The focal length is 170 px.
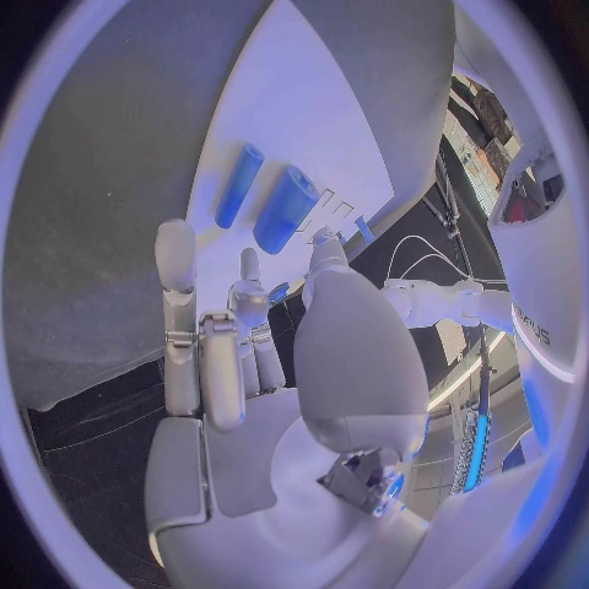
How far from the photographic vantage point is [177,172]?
0.246ft

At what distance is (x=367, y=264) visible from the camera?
76.7cm

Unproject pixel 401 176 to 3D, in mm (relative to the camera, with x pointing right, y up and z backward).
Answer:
(213, 178, -240)

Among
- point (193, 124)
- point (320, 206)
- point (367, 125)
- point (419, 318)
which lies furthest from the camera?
point (419, 318)

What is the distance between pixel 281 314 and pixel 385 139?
1.020 metres

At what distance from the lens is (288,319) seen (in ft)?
3.732

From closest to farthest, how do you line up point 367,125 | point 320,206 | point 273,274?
point 367,125 < point 320,206 < point 273,274

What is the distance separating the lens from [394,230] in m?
0.660

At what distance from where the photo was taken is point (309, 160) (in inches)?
4.71

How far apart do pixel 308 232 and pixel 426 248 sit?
0.728 m

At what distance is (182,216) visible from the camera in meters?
0.101

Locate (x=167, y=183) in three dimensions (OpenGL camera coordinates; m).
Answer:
(-0.073, 0.053, -0.076)

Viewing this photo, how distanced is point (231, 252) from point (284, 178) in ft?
0.287

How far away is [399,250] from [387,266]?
0.086 meters

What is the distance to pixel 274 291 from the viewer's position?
0.369 meters

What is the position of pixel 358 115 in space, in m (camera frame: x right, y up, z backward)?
(0.058, 0.118, -0.100)

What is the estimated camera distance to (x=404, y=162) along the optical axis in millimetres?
201

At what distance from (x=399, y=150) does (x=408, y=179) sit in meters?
0.153

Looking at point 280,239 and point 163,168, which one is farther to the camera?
point 280,239

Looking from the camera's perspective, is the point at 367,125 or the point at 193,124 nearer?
the point at 193,124

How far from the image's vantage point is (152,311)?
0.164 metres

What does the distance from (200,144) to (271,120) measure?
0.043 meters

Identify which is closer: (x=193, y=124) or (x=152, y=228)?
(x=193, y=124)
